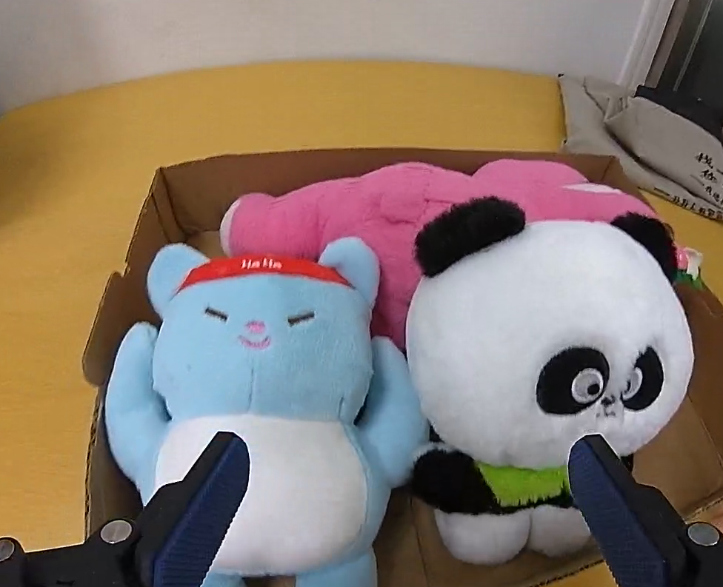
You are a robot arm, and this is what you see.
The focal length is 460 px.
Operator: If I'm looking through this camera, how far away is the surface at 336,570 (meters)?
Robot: About 0.191 meters from the camera.
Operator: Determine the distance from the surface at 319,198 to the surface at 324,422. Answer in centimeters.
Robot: About 17.2 centimeters.
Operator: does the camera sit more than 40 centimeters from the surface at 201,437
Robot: No.
